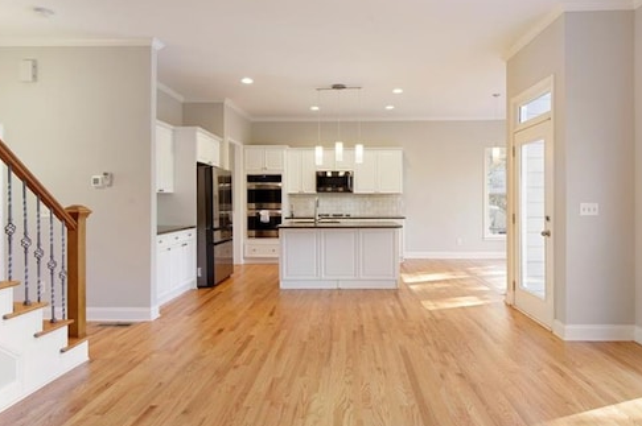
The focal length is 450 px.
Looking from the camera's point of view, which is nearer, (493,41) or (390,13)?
(390,13)

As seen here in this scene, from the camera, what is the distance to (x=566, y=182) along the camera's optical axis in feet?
12.4

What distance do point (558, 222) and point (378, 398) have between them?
2341 millimetres

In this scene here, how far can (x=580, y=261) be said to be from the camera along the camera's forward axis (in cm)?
377

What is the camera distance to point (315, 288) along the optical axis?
20.7 ft

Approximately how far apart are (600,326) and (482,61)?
3273mm

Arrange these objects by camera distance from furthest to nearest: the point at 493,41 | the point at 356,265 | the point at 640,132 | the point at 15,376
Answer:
the point at 356,265, the point at 493,41, the point at 640,132, the point at 15,376

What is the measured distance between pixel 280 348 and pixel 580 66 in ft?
11.4

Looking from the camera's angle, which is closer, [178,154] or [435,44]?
[435,44]

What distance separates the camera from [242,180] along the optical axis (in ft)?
28.3

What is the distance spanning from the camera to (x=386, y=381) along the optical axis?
3029 millimetres

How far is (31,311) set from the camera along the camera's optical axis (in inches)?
118

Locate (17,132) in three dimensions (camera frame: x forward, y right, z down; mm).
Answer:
(4748, -3115, -834)

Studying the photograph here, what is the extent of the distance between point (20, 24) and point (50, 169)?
1406 millimetres

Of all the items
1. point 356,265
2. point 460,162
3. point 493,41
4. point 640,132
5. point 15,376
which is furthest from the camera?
point 460,162

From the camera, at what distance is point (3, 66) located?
15.5 feet

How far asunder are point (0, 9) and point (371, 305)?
15.1ft

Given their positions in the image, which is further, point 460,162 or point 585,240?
point 460,162

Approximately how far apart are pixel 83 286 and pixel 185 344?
3.06ft

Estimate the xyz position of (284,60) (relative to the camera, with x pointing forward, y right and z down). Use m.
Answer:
(5.34, -0.43, -1.83)

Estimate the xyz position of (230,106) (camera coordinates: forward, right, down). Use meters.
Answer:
(7.88, -1.57, -1.87)

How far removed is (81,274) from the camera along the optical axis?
11.8 ft

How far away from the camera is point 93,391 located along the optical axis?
299 centimetres
